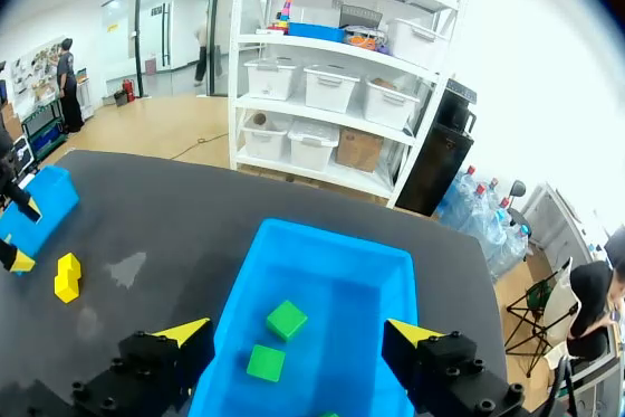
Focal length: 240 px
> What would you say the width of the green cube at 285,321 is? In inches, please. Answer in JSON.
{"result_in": 1.3}
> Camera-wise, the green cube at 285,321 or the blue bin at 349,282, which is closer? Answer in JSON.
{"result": "green cube"}
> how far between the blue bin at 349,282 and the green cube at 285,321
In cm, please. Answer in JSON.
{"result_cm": 10.1}
